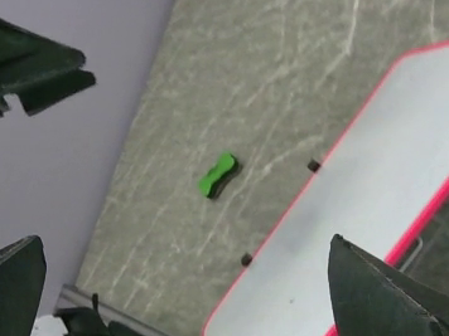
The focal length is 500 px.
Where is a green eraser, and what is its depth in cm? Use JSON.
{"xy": [226, 169], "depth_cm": 74.0}
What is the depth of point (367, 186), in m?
0.426
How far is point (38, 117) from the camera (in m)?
0.915
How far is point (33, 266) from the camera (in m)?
0.139
